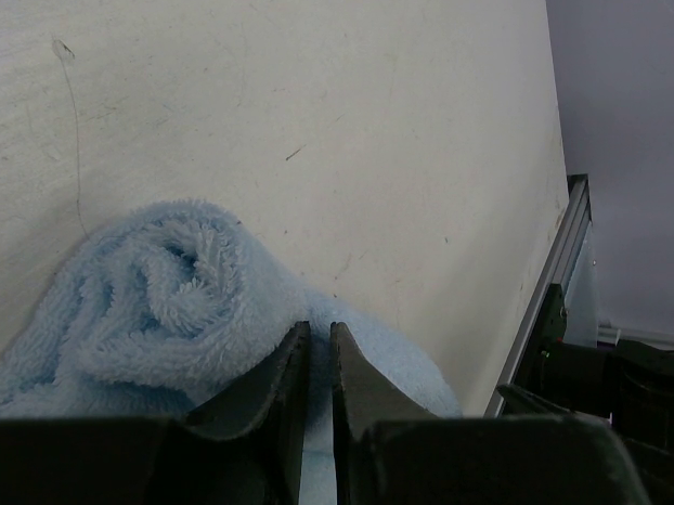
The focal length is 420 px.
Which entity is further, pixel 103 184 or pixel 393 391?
pixel 103 184

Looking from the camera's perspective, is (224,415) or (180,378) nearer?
(224,415)

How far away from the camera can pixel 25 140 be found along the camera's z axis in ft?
0.34

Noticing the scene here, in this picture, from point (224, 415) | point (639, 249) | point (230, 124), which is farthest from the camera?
point (639, 249)

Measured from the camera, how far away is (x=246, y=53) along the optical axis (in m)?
0.15

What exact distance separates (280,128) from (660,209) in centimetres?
58.9

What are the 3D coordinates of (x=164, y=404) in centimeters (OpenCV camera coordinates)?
(-4.5, 3.9, 10.9)

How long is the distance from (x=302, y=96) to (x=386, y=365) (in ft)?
0.37

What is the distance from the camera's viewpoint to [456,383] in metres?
0.30

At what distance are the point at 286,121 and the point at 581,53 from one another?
1.534 ft

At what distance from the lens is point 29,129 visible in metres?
0.10

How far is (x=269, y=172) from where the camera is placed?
0.531 ft

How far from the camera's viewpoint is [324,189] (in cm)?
18.5

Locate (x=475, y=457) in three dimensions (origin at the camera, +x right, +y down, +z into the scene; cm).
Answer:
(1.0, 1.6, 3.1)

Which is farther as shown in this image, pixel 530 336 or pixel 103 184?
pixel 530 336

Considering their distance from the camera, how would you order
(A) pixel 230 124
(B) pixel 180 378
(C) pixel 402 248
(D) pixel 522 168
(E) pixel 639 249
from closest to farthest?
(B) pixel 180 378
(A) pixel 230 124
(C) pixel 402 248
(D) pixel 522 168
(E) pixel 639 249

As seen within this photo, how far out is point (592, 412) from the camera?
368mm

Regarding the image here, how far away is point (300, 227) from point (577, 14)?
0.47m

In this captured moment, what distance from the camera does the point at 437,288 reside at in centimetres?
26.9

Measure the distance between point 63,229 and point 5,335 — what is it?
29 millimetres

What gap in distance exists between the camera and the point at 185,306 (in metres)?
0.10

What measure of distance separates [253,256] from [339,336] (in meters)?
0.04

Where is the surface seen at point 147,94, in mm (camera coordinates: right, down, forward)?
(-56, -47, 126)
